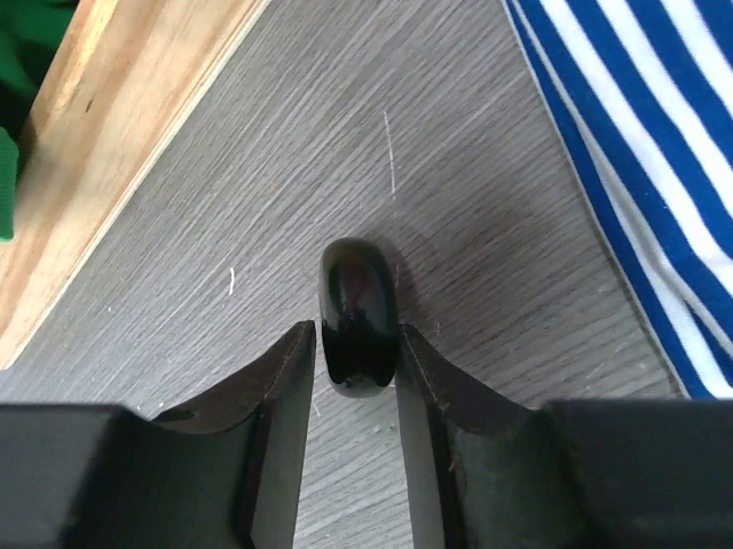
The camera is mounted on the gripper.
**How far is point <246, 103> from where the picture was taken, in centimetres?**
Around 18.5 cm.

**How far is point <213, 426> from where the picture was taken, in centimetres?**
Around 6.8 cm.

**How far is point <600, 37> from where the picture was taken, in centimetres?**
Around 10.7 cm.

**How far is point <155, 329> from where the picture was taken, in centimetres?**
Around 23.1 cm.

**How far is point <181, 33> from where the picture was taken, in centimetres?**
Around 16.7 cm.

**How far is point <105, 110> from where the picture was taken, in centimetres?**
Around 17.8 cm.

